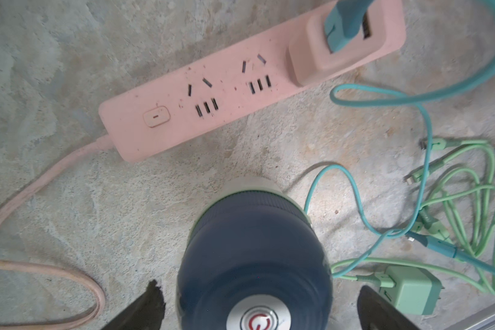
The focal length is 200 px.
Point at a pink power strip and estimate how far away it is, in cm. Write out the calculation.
Pixel: (244, 78)
Edges: (110, 136), (401, 9)
Apparent size = sqrt((401 - 110)^2 + (136 - 9)^2) = 318 px
Physical size ≈ 22.2 cm
Distance from the camera = focal length * physical size / apparent size = 200 * 22.2 / 318 = 14.0 cm
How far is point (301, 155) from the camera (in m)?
0.189
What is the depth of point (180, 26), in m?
0.156
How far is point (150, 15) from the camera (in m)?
0.152
